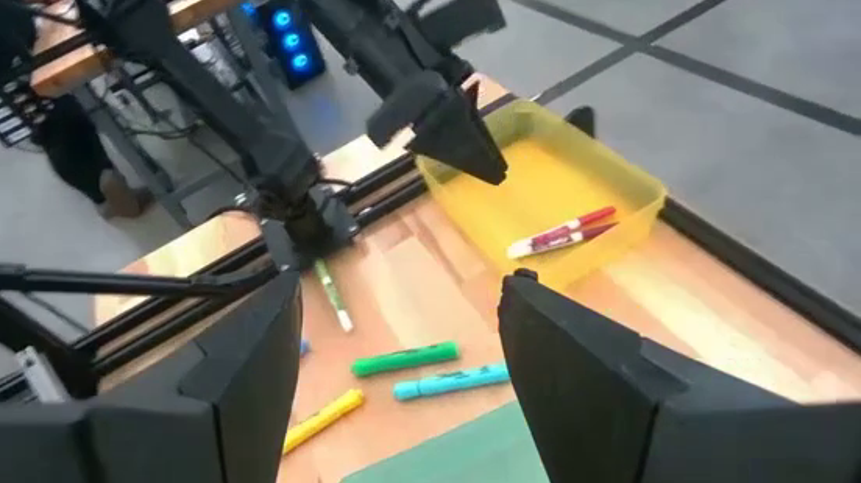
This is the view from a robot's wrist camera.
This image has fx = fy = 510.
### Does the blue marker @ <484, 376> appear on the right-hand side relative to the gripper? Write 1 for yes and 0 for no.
1

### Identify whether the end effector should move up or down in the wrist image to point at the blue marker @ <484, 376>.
Camera frame says down.

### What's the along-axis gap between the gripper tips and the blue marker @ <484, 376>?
Looks like 12.9 in.

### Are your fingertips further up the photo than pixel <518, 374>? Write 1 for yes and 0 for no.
1.

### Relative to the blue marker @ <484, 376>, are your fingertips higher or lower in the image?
The fingertips are higher in the image.

